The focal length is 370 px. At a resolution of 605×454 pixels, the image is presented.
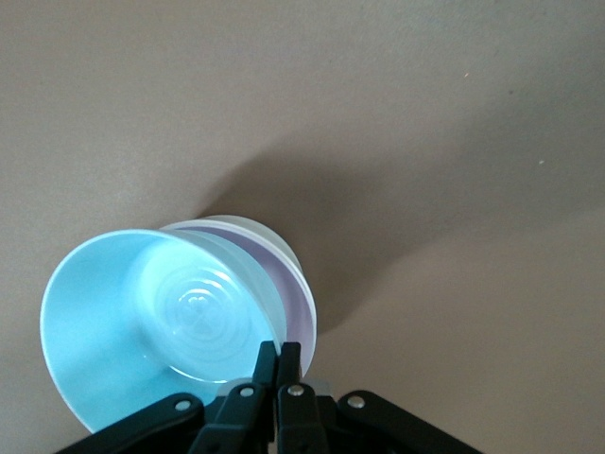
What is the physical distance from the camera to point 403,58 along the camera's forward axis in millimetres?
201

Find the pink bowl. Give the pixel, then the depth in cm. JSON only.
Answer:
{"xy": [302, 307], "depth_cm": 22.5}

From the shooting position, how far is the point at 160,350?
0.683 ft

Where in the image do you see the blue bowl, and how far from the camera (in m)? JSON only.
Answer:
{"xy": [143, 311], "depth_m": 0.202}

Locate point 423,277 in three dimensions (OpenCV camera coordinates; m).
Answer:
(0.078, 0.032, 0.241)

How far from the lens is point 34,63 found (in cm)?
21.5

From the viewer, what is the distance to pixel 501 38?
19.4 centimetres

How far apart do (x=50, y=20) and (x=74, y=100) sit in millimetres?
43

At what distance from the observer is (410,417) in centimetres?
10.2

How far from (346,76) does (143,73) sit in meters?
0.119

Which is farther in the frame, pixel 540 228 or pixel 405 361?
pixel 405 361

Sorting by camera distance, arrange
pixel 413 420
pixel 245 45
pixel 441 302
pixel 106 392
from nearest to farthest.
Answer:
pixel 413 420
pixel 106 392
pixel 245 45
pixel 441 302

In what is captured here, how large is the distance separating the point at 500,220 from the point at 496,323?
7.3cm

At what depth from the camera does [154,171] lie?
231 mm

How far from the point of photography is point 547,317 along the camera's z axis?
0.242 metres

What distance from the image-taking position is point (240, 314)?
19.9cm

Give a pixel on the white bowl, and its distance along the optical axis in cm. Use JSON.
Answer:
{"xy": [255, 231], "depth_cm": 22.0}

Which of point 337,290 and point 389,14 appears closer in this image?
point 389,14

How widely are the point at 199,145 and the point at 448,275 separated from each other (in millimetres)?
179

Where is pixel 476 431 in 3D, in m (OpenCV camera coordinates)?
(0.130, 0.154, 0.275)
